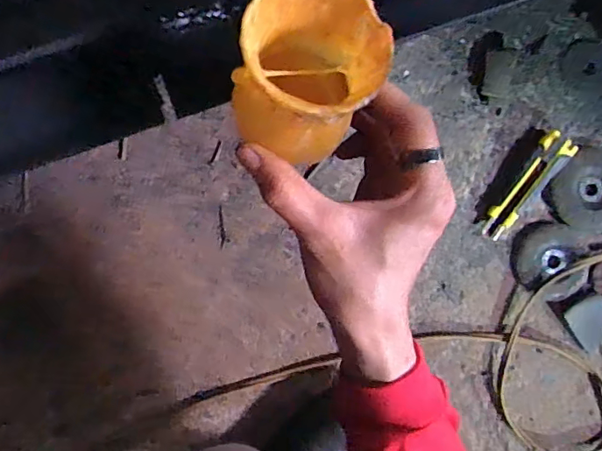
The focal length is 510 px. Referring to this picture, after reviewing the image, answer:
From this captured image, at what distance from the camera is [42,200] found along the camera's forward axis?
0.52 meters

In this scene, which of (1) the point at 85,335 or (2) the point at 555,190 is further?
(2) the point at 555,190

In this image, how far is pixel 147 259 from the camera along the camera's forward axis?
1.728 feet

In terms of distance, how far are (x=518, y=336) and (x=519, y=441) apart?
11.8 centimetres

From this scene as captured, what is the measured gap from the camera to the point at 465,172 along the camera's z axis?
0.57 metres

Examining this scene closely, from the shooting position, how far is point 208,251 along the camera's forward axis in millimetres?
540

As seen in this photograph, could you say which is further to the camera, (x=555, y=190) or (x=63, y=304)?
(x=555, y=190)

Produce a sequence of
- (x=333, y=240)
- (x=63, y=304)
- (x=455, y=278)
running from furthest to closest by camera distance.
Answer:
(x=455, y=278) → (x=63, y=304) → (x=333, y=240)

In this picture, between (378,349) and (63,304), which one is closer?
(378,349)

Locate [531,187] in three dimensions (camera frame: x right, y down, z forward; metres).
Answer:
(0.256, -0.042, 0.573)

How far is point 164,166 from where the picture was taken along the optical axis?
53.1cm

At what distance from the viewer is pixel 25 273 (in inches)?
20.41

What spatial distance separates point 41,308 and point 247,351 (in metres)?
0.22

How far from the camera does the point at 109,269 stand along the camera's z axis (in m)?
0.52

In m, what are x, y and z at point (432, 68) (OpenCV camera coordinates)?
(0.145, -0.173, 0.566)

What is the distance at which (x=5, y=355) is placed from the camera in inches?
20.24

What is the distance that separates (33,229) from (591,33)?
633 mm

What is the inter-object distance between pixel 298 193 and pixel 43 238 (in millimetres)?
385

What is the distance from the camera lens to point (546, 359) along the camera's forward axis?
0.58 m

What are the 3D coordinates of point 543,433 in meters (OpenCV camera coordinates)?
(0.273, 0.234, 0.577)

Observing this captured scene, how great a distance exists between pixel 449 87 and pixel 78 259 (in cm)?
43.9

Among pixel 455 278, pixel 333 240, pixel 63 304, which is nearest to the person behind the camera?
pixel 333 240

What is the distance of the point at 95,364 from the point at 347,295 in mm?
378
